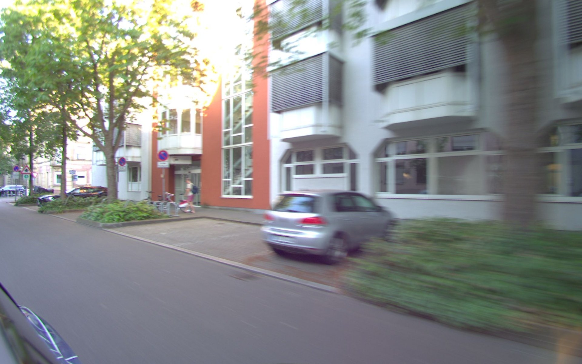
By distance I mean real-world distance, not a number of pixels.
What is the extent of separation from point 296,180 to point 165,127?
33.7 ft

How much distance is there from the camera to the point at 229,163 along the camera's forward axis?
67.4 ft

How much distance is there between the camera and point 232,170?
17.3 metres

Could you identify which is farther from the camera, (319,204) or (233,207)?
(233,207)

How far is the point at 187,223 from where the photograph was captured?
1311 cm

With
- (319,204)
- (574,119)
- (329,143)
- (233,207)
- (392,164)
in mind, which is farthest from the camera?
(233,207)

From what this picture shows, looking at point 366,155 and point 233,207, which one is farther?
point 233,207

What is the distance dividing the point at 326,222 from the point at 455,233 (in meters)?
2.18

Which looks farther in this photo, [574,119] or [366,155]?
[366,155]

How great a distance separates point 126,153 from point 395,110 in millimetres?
21528

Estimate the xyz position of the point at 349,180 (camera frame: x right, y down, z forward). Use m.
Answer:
(2.55, -0.02, 12.22)

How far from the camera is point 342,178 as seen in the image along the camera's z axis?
40.5 feet

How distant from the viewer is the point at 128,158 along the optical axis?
941 inches

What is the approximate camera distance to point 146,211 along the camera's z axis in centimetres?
1274

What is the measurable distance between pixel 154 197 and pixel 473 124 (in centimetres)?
2143

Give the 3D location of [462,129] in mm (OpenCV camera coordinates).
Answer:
(5581, -1568, 9583)

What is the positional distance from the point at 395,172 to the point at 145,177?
1888cm

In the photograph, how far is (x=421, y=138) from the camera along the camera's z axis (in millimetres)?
10450

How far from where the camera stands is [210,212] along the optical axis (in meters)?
17.4

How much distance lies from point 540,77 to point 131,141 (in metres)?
25.3

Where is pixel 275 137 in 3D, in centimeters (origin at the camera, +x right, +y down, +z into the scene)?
(-46, -181, 1300)

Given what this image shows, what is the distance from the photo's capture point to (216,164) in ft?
59.3

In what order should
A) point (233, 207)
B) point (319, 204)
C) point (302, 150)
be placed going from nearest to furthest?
point (319, 204) → point (302, 150) → point (233, 207)
